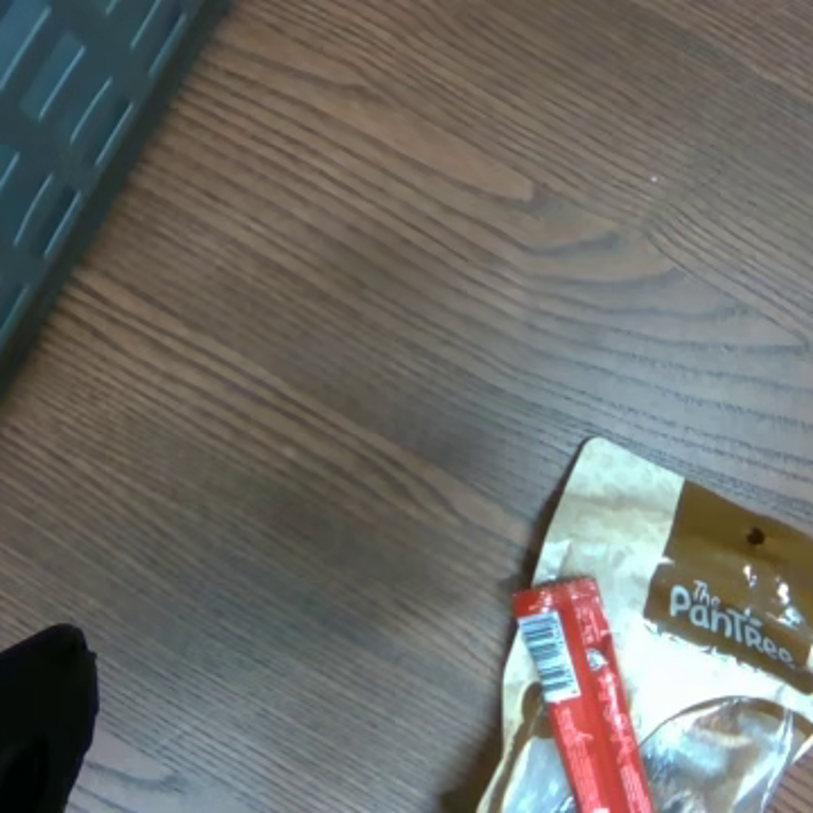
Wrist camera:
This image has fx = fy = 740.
Should someone push the packet located at <750, 619> rightward, as the camera sees it, to bring it within the gripper's reach?
Answer: no
Which half of the photo could be discarded by mistake without losing the packet located at <750, 619>, left or right?
Answer: left
